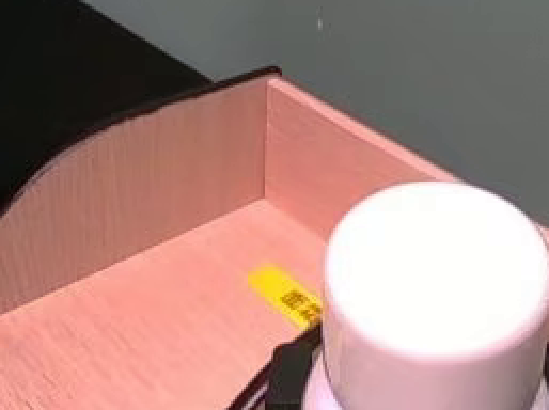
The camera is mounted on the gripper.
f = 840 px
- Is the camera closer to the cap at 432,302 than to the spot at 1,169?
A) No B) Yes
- B) Yes
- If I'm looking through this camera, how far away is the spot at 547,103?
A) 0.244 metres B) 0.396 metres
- B) 0.396 metres
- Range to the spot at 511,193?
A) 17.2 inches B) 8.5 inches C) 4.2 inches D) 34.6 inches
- A) 17.2 inches
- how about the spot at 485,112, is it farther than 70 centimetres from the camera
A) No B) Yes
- A) No
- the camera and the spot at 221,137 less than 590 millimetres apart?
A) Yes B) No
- A) Yes
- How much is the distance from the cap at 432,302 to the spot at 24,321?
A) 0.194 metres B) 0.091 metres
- A) 0.194 metres
